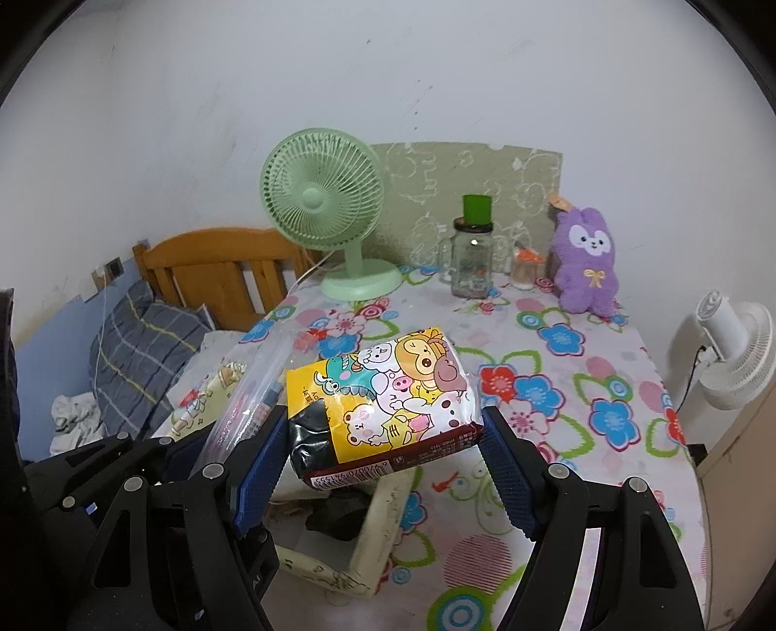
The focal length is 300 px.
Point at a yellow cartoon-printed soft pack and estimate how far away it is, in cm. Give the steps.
Pixel: (400, 402)
Endpoints: (359, 351), (397, 470)
Span in the image = sqrt((397 - 359)^2 + (470 - 351)^2) = 125 px
Actual span ≈ 4.9 cm
Distance = focal length * actual span / span in the image = 300 * 4.9 / 125 = 11.8 cm
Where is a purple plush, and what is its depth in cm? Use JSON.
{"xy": [583, 244], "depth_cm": 44.6}
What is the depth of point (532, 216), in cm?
54.0
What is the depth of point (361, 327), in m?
0.49
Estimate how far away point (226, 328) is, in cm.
99.2
